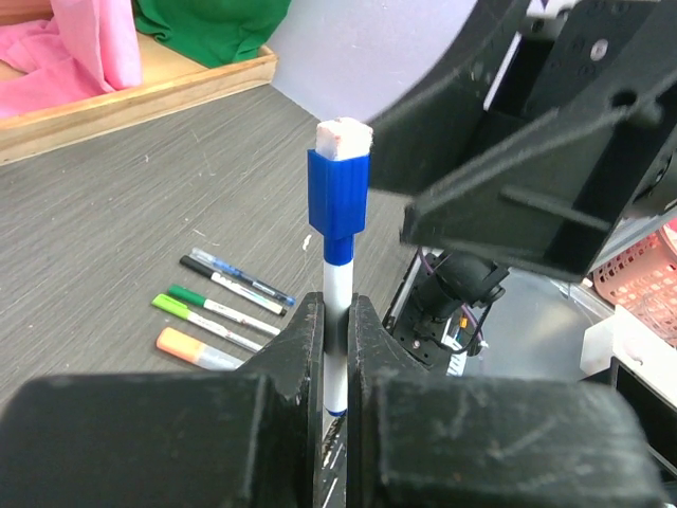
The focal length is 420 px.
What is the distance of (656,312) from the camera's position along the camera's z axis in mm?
794

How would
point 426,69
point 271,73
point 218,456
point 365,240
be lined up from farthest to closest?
1. point 271,73
2. point 426,69
3. point 365,240
4. point 218,456

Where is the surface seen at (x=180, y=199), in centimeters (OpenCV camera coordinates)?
(-21.2, -7.5, 55.1)

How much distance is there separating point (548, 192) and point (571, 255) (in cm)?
2.9

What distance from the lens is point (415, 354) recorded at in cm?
55.5

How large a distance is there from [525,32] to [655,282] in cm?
78.8

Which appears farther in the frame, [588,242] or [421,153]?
[421,153]

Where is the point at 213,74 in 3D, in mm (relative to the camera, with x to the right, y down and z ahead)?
(-201, -289, 657)

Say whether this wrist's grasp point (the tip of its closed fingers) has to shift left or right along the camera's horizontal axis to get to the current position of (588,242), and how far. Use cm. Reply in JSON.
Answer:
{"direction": "right", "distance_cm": 9.2}

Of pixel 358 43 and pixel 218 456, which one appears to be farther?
pixel 358 43

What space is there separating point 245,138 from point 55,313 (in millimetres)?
391

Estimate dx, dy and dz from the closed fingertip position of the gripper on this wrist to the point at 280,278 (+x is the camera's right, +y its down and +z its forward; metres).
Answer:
(-0.074, 0.013, 0.397)

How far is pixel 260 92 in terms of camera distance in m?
0.768

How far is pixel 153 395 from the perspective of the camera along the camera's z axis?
0.034 metres

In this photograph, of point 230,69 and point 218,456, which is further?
point 230,69

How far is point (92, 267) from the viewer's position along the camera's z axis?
448mm

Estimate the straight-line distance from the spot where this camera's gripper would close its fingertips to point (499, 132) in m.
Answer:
0.110

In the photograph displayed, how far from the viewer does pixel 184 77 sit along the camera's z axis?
24.37 inches

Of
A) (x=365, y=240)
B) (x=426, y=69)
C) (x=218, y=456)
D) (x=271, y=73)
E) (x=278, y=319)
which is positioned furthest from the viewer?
(x=271, y=73)

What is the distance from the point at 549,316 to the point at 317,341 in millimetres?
755

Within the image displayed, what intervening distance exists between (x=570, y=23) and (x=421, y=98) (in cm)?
6.6

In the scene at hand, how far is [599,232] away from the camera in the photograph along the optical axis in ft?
0.478

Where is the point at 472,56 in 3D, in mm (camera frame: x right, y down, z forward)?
(56, -84, 174)

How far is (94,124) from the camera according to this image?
534 mm

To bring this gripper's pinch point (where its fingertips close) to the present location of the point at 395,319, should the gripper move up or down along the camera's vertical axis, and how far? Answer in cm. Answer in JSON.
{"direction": "down", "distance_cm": 7.2}

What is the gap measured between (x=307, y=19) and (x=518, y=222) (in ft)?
2.415

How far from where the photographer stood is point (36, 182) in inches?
18.73
